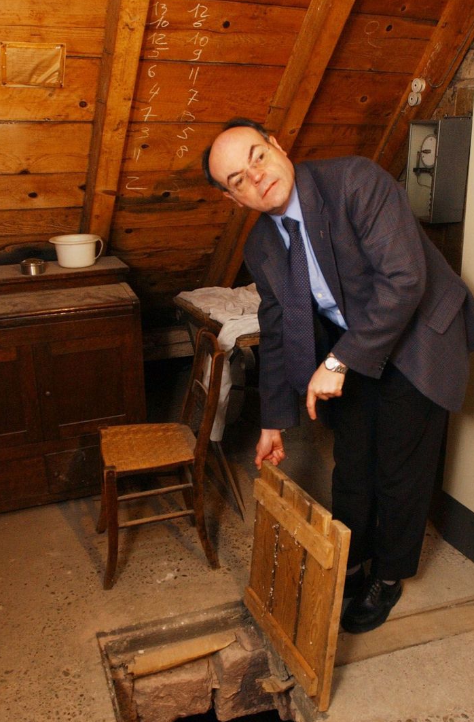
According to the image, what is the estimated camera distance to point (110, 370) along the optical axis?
2634 millimetres

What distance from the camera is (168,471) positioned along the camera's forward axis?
96.1 inches

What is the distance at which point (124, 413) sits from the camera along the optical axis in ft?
8.89

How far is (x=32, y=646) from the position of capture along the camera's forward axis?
1985 mm

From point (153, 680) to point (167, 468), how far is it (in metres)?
0.65

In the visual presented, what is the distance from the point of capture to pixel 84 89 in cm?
247

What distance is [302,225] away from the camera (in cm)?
172

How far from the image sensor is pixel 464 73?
9.62 feet

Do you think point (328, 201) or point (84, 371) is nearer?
point (328, 201)

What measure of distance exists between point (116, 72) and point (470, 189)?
1258 millimetres

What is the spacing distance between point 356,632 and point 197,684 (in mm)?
521

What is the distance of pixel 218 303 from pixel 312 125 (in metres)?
0.92

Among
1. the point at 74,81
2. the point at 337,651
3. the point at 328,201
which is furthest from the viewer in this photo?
the point at 74,81

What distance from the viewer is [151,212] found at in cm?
306

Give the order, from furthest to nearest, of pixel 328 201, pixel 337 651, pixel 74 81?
1. pixel 74 81
2. pixel 337 651
3. pixel 328 201

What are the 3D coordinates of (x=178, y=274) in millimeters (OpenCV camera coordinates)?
(-308, -456, 3563)

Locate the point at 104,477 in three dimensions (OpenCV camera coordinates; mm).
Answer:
(-421, 372, 2125)

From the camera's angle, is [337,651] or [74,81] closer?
[337,651]

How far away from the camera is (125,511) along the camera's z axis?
2706 mm

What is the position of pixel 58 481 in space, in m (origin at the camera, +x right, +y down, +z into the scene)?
(-0.72, 0.49, 2.70)

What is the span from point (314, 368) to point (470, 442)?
2.50ft

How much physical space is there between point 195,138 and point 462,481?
1.71m

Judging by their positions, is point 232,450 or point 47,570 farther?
point 232,450
